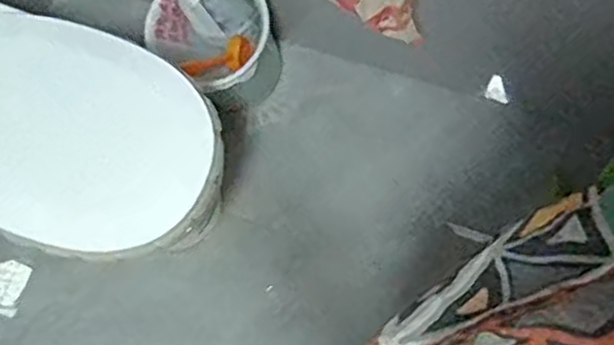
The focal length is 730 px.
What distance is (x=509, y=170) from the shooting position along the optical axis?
140.3 centimetres

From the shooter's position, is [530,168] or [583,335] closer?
[583,335]

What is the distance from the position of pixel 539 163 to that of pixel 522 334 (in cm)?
111.1

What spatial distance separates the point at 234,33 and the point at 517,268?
1.27m

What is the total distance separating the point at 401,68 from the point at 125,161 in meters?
0.72

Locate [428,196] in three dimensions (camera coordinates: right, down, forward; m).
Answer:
(0.236, 0.044, 1.471)

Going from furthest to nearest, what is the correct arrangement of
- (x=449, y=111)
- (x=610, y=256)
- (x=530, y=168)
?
(x=449, y=111) > (x=530, y=168) > (x=610, y=256)

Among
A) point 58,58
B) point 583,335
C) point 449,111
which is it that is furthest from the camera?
point 449,111

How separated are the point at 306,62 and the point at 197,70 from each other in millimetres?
263

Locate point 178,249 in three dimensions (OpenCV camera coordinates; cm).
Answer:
(-27.4, 16.2, 155.8)

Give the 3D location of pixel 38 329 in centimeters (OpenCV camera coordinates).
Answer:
(-57.6, 33.4, 156.3)

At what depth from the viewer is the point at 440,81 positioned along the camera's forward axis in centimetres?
158.2

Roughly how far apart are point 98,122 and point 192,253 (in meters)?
0.52

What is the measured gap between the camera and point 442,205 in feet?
4.76

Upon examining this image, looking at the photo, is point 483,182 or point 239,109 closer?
point 483,182

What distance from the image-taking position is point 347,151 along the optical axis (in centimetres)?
155.5

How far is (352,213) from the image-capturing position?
4.969 ft

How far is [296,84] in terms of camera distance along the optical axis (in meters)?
1.60

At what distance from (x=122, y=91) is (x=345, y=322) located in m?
0.63

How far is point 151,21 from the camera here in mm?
1431

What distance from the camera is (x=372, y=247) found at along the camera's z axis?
147.8cm

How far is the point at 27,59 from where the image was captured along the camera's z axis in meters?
1.09
